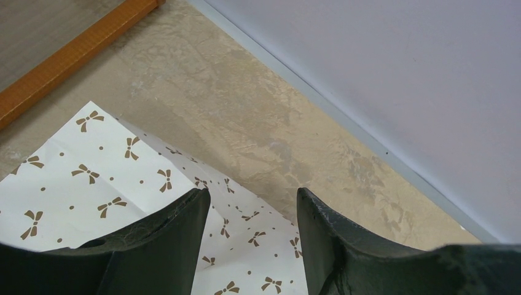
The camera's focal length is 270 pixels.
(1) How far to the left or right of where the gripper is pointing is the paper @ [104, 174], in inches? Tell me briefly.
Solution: Maybe 4.3 inches left.
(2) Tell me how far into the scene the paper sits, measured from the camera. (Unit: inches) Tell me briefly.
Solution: Roughly 7.6 inches.
